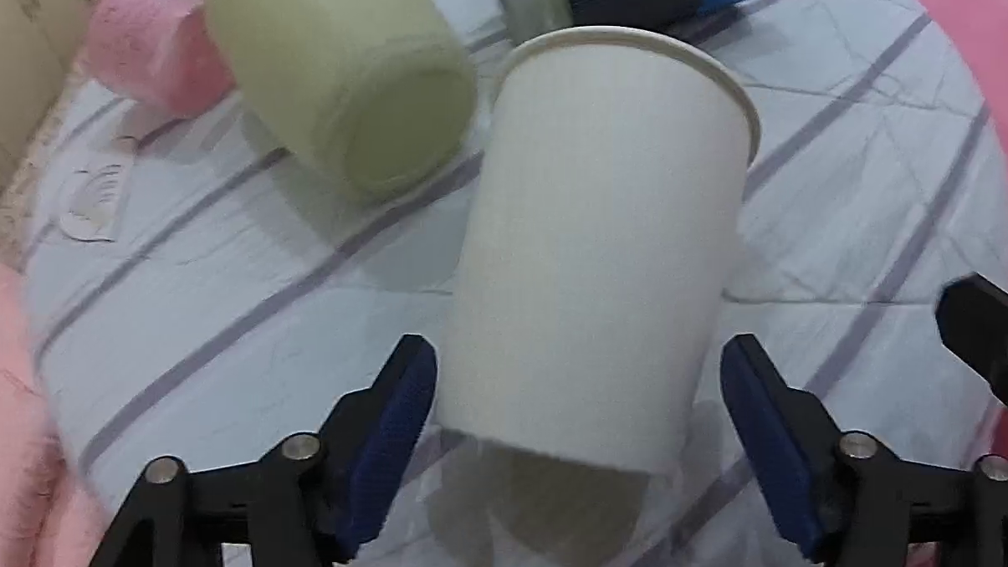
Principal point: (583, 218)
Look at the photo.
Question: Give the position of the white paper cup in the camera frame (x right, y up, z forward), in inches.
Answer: (0.2, -0.3, 3.6)

